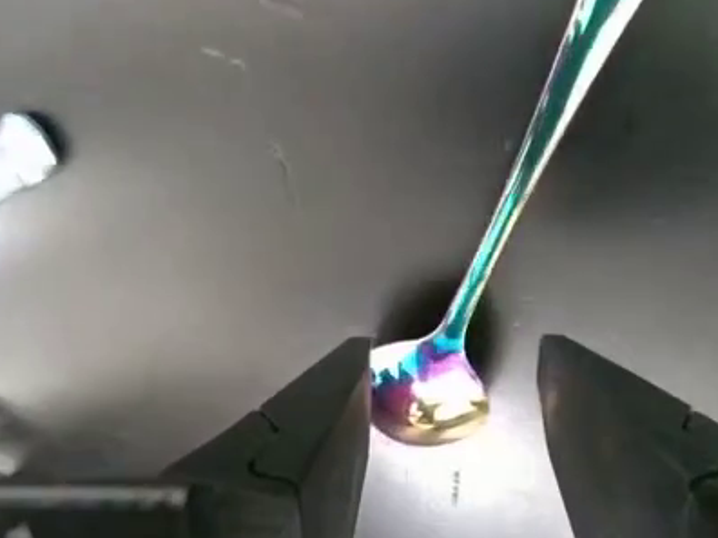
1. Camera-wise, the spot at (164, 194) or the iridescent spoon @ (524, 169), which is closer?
The iridescent spoon @ (524, 169) is closer to the camera.
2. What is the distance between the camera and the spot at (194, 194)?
Roughly 16.9 cm from the viewpoint.
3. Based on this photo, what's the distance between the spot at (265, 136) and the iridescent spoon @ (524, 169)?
Straight line: 6.5 cm.
